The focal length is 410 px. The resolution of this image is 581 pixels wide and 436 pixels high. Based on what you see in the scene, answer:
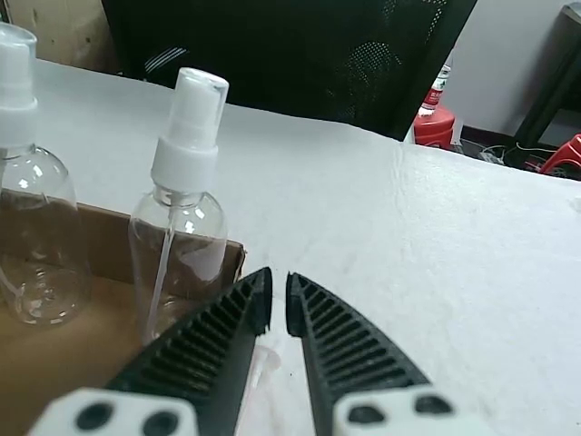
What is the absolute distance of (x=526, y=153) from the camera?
1.879 m

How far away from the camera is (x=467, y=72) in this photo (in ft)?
6.025

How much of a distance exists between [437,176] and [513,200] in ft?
0.250

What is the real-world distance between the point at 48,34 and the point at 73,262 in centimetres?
116.4

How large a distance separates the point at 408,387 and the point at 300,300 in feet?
0.143

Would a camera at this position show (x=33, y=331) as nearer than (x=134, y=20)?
Yes

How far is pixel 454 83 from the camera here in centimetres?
187.8

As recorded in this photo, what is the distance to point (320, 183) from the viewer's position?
14.40 inches

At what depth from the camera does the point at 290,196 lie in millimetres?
343

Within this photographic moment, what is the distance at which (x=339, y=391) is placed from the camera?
8.3 cm

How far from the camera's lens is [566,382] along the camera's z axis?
0.838ft

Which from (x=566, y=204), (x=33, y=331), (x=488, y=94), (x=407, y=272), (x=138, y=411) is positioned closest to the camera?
(x=138, y=411)

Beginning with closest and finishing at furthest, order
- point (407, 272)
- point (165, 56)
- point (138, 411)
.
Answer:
point (138, 411) → point (407, 272) → point (165, 56)

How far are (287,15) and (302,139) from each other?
6.76 inches

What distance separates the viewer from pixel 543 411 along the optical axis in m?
0.237

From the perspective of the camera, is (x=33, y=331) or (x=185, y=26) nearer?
(x=33, y=331)

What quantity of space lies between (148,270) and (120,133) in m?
0.238

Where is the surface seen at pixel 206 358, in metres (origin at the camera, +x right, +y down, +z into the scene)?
(-0.021, 0.032, 0.094)

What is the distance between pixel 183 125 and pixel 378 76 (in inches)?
16.93

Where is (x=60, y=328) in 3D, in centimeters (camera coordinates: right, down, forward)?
(-12.7, 5.8, 21.8)

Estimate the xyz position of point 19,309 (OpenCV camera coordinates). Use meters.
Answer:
(-0.145, 0.047, 0.213)

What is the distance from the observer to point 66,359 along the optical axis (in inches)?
8.13

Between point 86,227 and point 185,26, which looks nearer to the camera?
point 86,227
